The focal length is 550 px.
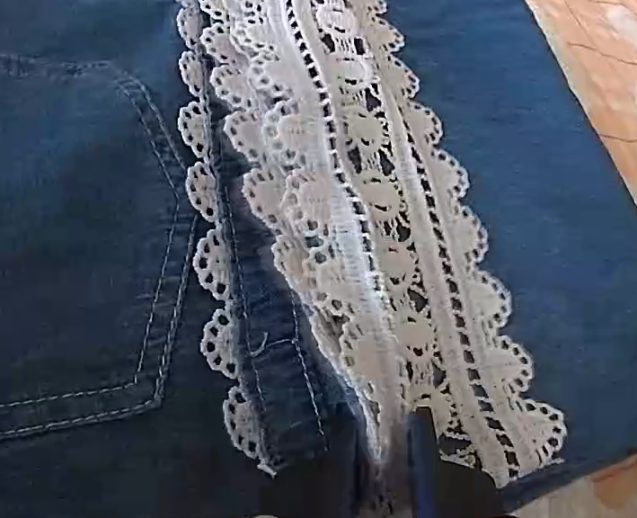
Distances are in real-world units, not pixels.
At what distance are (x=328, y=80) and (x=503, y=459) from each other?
4.38 inches

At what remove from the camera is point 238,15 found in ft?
0.495

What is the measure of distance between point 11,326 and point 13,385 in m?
0.012

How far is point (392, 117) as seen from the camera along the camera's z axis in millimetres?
158

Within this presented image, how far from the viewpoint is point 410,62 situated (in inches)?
7.17

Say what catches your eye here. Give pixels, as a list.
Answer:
- white lace hem band [361,198]

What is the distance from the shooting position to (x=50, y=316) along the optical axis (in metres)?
0.103

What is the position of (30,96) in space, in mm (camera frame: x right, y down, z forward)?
(-72, -40, 118)

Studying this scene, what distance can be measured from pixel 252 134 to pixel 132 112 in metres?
0.032

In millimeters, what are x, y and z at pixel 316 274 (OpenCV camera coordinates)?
(0, 3, 122)

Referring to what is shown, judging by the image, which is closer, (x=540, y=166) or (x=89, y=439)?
(x=89, y=439)

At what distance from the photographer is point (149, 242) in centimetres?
12.2

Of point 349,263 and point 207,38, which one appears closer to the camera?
point 349,263

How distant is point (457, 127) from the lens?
0.584 ft

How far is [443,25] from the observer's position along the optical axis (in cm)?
20.3

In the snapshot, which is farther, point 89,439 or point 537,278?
point 537,278

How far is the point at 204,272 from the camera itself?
0.125m

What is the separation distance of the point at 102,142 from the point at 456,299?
0.324 ft
